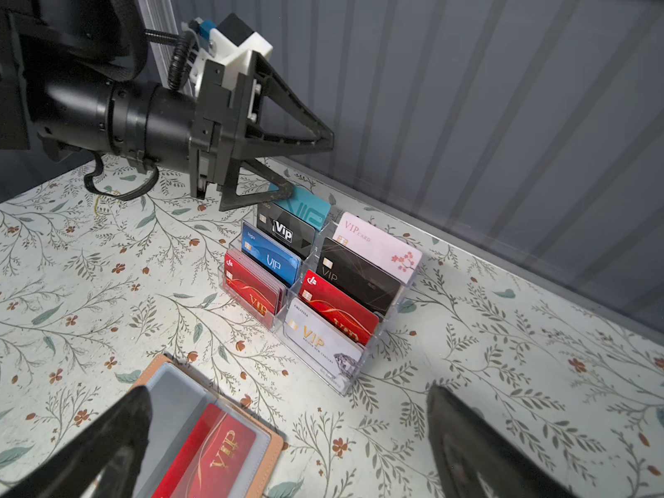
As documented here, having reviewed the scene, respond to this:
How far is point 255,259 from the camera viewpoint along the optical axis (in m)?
0.337

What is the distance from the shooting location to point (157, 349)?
0.294 m

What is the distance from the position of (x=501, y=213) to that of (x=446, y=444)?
15.93 inches

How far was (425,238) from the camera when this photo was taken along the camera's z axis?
450mm

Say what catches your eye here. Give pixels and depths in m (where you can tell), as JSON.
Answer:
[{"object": "teal card", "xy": [312, 204], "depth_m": 0.317}, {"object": "clear acrylic tiered rack", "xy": [342, 379]}, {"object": "card holder", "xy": [274, 448], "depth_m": 0.251}, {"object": "red credit card", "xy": [216, 452], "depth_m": 0.238}]

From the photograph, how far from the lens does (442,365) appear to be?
32.8cm

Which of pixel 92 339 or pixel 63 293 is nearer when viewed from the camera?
pixel 92 339

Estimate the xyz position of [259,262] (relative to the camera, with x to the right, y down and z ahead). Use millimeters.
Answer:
(-91, 15, 335)

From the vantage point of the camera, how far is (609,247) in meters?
0.388

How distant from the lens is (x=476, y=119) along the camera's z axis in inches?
14.86

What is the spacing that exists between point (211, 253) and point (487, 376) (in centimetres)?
36.3

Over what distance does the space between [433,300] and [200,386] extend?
0.949ft

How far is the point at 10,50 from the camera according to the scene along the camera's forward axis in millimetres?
127

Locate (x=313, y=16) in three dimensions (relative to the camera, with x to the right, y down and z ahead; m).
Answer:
(-0.029, -0.319, 0.403)

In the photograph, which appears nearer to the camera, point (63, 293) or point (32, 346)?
point (32, 346)

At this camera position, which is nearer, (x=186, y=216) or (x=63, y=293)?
(x=63, y=293)

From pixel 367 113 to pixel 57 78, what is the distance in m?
0.384

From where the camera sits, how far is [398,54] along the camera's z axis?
1.239ft
